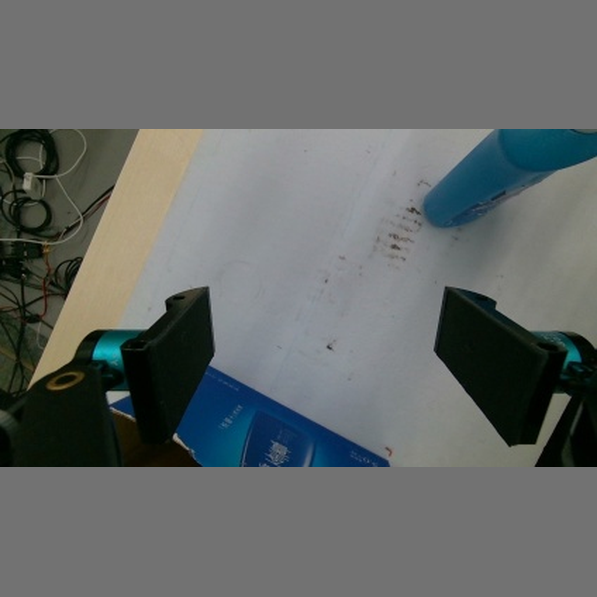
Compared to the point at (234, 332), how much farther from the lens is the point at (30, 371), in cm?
The gap is 81.5 cm.
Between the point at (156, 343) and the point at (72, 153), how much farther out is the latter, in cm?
Around 110.3 cm deeper.
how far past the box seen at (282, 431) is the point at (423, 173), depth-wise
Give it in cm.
The point at (423, 173) sits 4.6 cm further back.
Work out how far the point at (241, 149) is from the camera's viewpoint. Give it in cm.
Roughly 36.2 cm from the viewpoint.
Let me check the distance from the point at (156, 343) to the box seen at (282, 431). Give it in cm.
About 25.6 cm.
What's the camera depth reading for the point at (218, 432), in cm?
24.9 cm from the camera.
